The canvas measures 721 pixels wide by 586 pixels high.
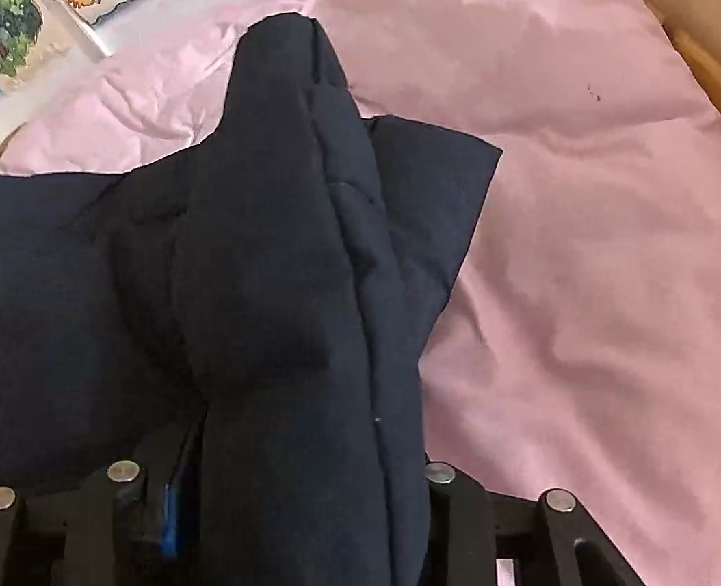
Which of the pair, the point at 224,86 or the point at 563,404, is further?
the point at 224,86

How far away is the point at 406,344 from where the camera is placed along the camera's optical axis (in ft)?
0.30

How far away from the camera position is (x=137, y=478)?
7.1 cm

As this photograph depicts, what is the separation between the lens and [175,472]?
7.6cm

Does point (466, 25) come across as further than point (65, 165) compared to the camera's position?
No

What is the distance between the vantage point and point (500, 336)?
0.18m

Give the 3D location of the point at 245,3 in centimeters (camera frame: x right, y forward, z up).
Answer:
(-14.4, 47.2, 41.2)

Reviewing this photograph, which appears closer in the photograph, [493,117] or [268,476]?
[268,476]

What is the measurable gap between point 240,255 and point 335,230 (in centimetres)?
2.2

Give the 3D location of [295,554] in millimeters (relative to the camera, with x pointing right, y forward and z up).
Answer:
(-9, 59, -43)

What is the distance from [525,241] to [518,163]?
54 millimetres

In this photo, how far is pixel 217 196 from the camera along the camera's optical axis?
97mm

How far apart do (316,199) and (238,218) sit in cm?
1.9

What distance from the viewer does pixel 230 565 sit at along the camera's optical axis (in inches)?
2.42

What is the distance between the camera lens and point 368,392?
0.261ft

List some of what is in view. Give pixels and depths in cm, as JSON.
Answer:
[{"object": "blue strip", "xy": [171, 499], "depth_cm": 6.9}]

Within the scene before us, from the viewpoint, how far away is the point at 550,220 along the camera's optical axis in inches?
7.65

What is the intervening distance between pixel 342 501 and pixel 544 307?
14.4cm
